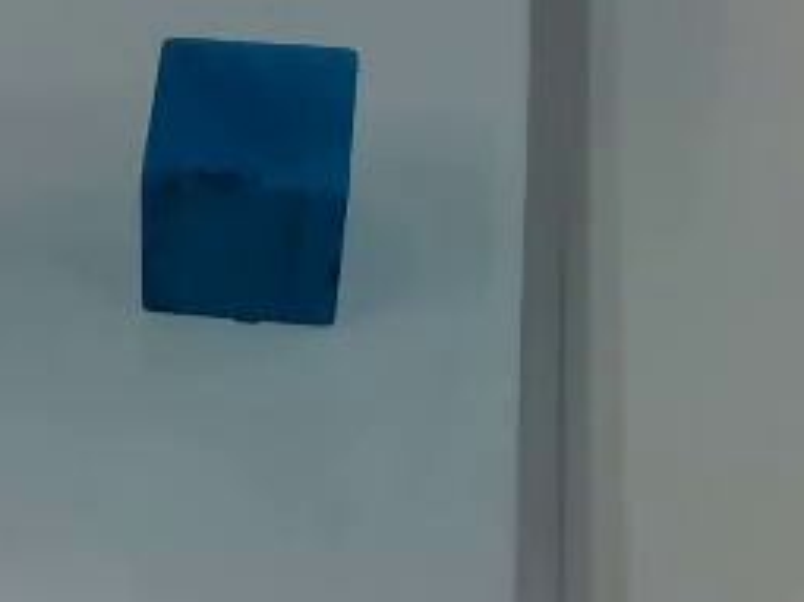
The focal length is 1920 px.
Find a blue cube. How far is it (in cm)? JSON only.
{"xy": [253, 184], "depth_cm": 44.4}
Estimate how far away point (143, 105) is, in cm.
53.4
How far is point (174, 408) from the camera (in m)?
0.47
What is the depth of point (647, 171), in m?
0.52
